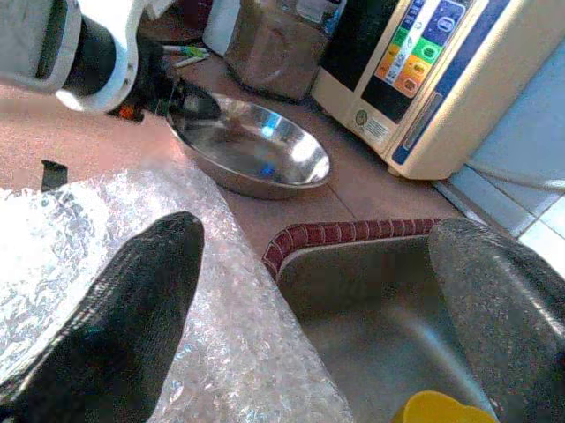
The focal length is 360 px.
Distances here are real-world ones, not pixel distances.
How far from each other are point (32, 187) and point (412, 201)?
36.8 centimetres

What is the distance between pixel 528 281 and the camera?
0.067 metres

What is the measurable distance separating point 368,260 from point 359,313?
0.096m

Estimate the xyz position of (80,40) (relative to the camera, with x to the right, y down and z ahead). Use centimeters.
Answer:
(-10.5, -8.7, 18.4)

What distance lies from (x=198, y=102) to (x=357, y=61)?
252 mm

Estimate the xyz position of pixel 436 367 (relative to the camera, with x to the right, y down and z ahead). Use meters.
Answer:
(0.184, 0.190, 0.419)

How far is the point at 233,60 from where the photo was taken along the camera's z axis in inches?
19.88

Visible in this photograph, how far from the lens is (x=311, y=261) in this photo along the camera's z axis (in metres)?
0.307

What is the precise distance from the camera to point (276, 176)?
34.7 cm

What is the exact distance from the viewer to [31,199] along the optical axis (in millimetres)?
189

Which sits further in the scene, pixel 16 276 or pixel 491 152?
pixel 491 152

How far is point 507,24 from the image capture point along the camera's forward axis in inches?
12.70

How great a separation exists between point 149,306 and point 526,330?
2.72 inches

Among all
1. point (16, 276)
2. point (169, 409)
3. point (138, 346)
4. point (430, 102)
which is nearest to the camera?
point (138, 346)

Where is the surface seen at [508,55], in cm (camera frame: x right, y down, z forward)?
(22.4, -15.1, 34.9)

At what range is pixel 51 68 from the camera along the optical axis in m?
0.174

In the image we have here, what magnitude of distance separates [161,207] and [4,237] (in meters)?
0.074

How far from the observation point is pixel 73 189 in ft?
0.662

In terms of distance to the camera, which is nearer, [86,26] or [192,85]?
[86,26]

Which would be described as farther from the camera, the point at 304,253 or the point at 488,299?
the point at 304,253

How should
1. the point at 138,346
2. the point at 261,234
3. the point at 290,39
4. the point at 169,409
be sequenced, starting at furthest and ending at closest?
1. the point at 290,39
2. the point at 261,234
3. the point at 169,409
4. the point at 138,346

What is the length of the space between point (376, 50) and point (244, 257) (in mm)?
347

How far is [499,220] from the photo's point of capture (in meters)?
0.471
